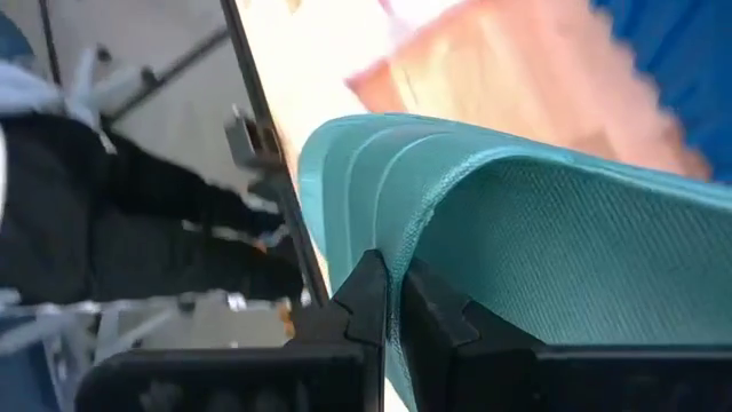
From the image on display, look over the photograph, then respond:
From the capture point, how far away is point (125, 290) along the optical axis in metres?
0.647

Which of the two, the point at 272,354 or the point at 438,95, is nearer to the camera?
the point at 272,354

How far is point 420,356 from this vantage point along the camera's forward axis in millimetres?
75

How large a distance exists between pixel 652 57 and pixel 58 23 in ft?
9.299

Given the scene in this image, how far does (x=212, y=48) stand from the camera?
1.592 m

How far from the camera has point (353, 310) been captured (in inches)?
2.76

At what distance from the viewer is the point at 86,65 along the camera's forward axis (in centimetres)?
179.8

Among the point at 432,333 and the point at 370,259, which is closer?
the point at 432,333

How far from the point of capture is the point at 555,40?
303 millimetres

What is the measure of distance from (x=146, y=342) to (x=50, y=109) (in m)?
1.177

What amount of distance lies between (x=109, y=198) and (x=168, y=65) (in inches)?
50.46

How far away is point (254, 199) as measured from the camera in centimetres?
119.6

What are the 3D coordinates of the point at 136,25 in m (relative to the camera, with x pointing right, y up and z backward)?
(-1.129, 0.877, -1.822)

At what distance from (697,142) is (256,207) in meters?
1.083

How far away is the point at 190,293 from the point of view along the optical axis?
0.778 meters

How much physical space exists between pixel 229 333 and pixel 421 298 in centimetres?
147.1

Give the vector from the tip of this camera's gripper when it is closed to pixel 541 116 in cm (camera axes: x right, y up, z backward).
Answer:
(13.4, 9.0, -19.3)

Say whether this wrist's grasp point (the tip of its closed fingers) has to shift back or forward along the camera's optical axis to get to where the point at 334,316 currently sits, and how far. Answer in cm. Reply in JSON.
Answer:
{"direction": "back", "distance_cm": 4.1}

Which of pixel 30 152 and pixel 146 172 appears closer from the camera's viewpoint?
pixel 30 152

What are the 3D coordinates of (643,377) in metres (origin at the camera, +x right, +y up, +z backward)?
(0.027, -0.017, -0.035)

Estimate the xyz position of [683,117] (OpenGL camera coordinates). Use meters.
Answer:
(0.227, 0.061, -0.262)

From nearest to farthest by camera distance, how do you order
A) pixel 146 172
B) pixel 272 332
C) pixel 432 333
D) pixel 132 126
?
pixel 432 333 → pixel 146 172 → pixel 272 332 → pixel 132 126

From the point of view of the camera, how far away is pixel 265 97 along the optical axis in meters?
0.413

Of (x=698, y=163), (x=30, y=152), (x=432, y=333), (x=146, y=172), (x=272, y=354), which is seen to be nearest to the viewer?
(x=272, y=354)

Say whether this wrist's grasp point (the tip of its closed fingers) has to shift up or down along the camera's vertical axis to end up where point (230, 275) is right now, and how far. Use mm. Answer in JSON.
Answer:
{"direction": "down", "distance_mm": 146}

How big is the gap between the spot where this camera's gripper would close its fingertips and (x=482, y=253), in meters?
0.061

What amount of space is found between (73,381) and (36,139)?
914mm
